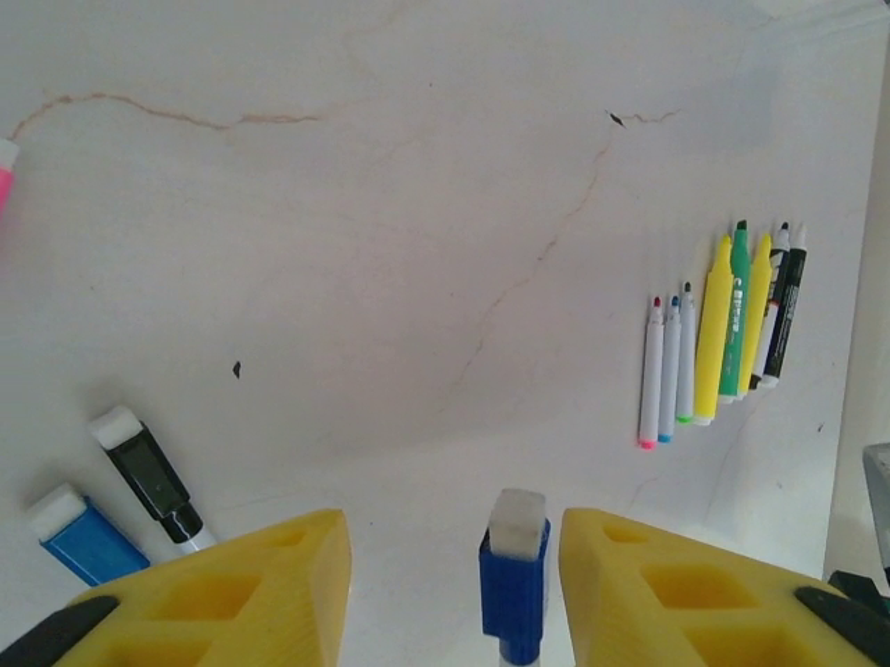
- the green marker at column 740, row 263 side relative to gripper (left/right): Right
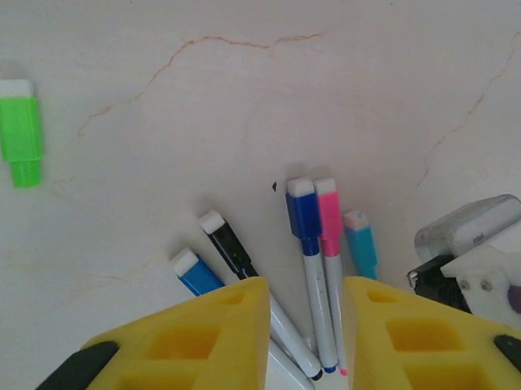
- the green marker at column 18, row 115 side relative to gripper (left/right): Left
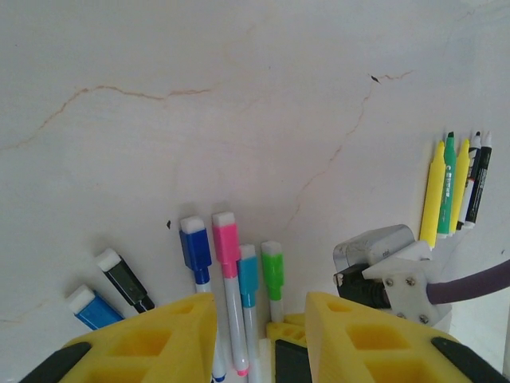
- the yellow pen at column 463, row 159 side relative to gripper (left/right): Right
